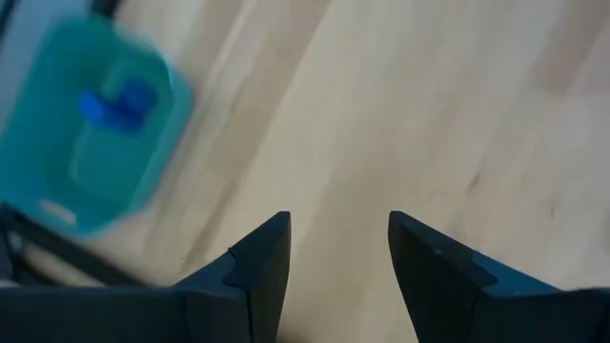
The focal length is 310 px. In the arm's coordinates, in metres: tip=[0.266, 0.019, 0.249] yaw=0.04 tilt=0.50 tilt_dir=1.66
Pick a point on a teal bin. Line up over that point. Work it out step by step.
Teal bin: pixel (81, 170)
Going straight down, the gripper lands at: (324, 224)
Offset right in the picture ≈ -0.296 m
Offset up in the picture ≈ 0.067 m
Picture right, in the arm's axes = (cos(yaw), sin(yaw)) = (cos(0.04), sin(0.04)) = (0.999, 0.040)
Picture up, in the arm's axes = (-sin(yaw), cos(yaw)) = (-0.040, 0.999)
Move = offset right · picture right + offset up · picture up = -0.296 · (0.999, 0.040) + 0.067 · (-0.040, 0.999) = (-0.298, 0.055) m
Goal = tip + move = (0.266, 0.019) + (-0.298, 0.055) = (-0.032, 0.074) m
Length of the move = √((-0.298)² + 0.055²) = 0.303 m
Lined up already (within 0.02 m)? 0.303 ≥ 0.02, so no
